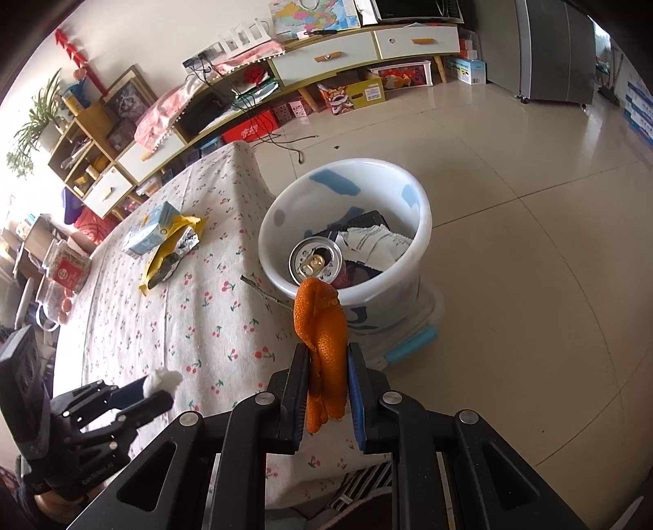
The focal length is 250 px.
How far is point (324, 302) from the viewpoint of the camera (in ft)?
0.39

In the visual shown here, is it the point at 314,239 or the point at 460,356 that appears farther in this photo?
the point at 460,356

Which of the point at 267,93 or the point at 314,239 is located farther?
the point at 267,93

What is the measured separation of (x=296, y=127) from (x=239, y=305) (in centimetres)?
111.2

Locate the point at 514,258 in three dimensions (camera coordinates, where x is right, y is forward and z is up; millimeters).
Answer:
(429, 461, 67)

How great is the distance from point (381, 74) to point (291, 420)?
139.6 cm

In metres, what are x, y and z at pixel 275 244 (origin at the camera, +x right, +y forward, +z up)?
(-0.062, 0.288, 0.051)

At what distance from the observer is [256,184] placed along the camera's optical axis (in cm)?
44.2

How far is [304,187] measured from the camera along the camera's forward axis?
0.990 feet

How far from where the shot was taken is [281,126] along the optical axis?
107.5 centimetres

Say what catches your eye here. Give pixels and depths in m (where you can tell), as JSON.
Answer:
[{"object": "white bin", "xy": [408, 285]}, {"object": "can", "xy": [316, 261], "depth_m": 0.223}, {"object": "orange peel", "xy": [323, 347], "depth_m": 0.112}]

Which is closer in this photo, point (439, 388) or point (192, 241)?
point (192, 241)

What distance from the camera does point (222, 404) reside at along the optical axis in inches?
7.21

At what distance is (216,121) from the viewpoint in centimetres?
92.4

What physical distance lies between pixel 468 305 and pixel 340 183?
35.2 cm

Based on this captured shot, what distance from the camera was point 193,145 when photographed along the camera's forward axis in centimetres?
99.7

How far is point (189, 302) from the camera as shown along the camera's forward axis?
244mm

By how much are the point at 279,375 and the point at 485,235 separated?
0.59m
